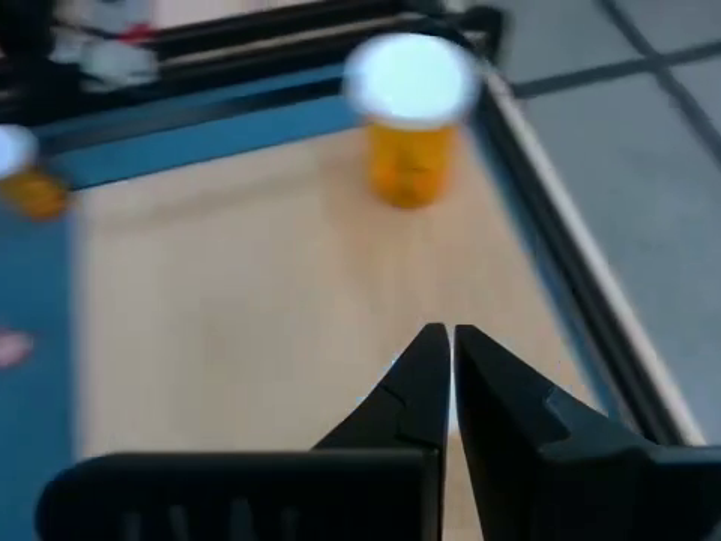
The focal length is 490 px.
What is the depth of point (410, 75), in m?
0.188
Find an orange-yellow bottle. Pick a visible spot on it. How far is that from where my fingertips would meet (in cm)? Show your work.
Where the fingertips would meet: at (461, 353), depth ≈ 10.9 cm
Orange-yellow bottle: at (410, 69), depth ≈ 18.9 cm
Ahead = object depth - fingertip depth = 18.9 - 10.9 = 8.0 cm
Right of the fingertips ≈ -1.2 cm
Down from the fingertips ≈ -9.6 cm
Distance = √(ahead² + right² + down²) = √(8.0² + (-1.2)² + (-9.6)²) = 12.6 cm
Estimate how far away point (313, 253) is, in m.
0.226
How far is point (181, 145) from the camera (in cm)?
43.4
